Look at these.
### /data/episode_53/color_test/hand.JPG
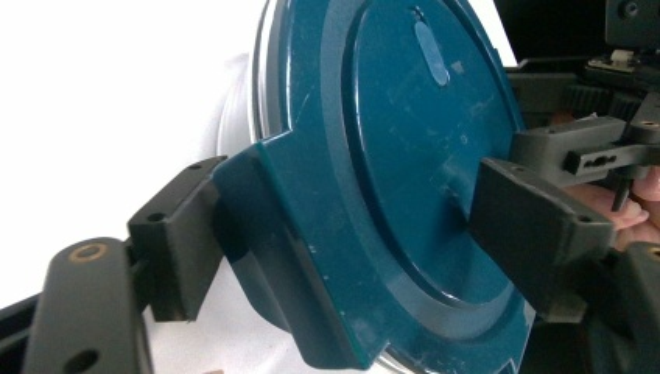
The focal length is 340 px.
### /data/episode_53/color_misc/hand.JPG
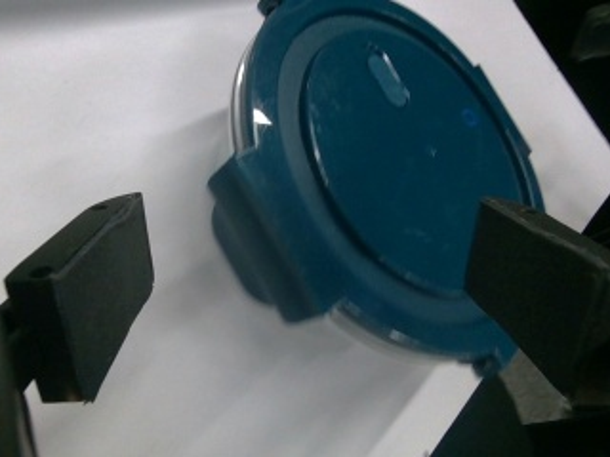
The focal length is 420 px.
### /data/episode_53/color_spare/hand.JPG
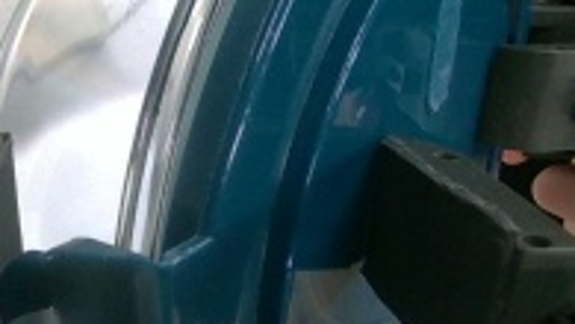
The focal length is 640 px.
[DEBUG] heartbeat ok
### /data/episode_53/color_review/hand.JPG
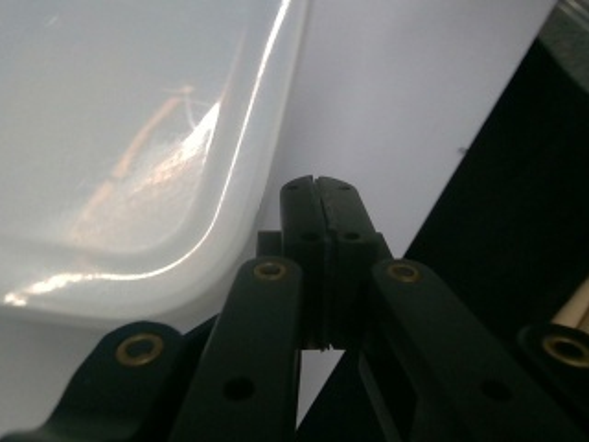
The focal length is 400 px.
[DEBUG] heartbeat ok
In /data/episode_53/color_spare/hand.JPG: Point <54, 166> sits 117 mm from the camera.
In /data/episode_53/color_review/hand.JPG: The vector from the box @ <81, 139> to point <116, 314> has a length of 65 mm.
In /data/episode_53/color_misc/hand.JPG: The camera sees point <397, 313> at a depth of 124 mm.
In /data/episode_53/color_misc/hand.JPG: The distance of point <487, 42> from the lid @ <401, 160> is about 303 mm.
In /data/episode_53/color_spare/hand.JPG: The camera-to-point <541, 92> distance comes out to 149 mm.
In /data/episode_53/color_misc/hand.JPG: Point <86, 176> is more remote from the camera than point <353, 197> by 26 mm.
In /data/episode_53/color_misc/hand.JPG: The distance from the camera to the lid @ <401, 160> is 146 mm.
